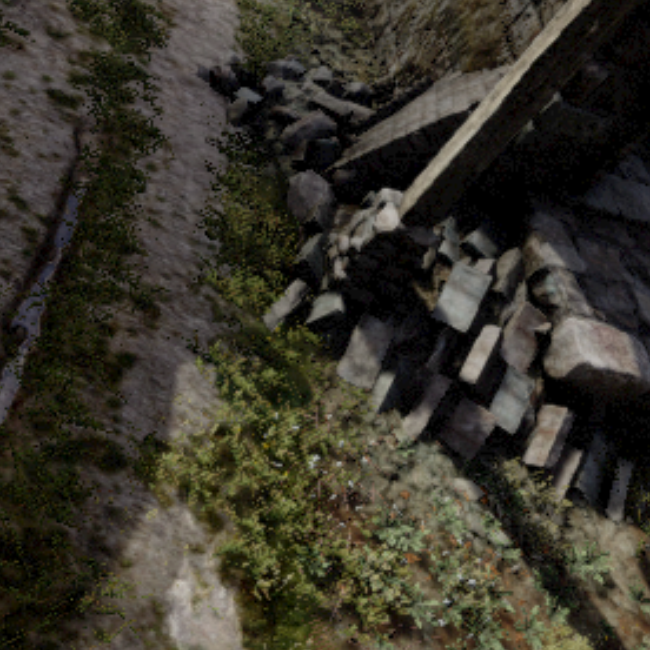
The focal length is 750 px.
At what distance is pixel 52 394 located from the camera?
539 cm

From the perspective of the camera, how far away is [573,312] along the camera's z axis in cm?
797

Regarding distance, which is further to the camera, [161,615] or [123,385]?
[123,385]

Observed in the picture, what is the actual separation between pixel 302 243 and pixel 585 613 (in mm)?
4240

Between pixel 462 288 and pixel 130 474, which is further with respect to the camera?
pixel 462 288

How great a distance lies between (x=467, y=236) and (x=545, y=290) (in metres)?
0.96

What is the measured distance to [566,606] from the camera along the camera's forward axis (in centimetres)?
685

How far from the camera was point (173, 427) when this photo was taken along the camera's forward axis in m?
5.74

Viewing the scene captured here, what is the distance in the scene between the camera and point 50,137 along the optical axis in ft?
23.5

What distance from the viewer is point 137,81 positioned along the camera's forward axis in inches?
333

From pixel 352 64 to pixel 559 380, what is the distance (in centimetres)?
601

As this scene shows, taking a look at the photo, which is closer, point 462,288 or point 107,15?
point 462,288

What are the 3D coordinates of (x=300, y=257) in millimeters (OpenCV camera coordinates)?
(-297, -669, 7689)

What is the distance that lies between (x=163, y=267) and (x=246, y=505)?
7.74 ft

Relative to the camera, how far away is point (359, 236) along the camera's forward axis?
743 centimetres

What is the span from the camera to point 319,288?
303 inches

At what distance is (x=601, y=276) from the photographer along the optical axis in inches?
337

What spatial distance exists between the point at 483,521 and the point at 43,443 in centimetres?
386

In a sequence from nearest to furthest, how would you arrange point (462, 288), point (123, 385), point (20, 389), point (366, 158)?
1. point (20, 389)
2. point (123, 385)
3. point (462, 288)
4. point (366, 158)

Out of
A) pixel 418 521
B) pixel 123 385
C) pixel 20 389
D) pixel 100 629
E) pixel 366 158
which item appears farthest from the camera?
pixel 366 158

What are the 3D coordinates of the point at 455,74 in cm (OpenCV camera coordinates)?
(147, -303, 979)

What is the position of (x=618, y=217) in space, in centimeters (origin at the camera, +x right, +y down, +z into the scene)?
(311, -118, 934)

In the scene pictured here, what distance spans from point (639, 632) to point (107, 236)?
225 inches
